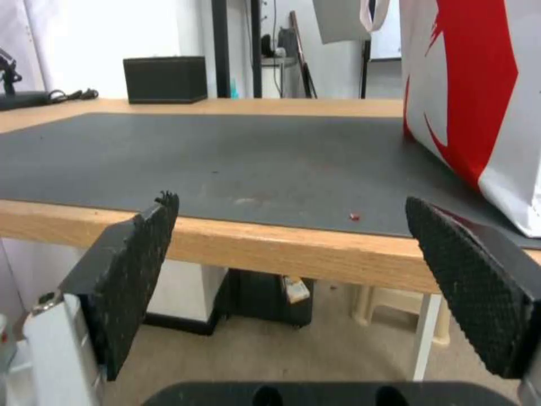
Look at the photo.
what is distance of the spot at 488,88 to the camera
(A) 17 inches
(B) 8 inches
(C) 36 inches
-> (B) 8 inches
What's the camera's distance to the spot at 147,352?
(A) 136 inches
(B) 78 inches
(C) 45 inches
(D) 236 inches
-> (C) 45 inches
Let me know the depth of the spot at 378,326.
(A) 24 inches
(B) 13 inches
(C) 7 inches
(D) 47 inches
-> (D) 47 inches
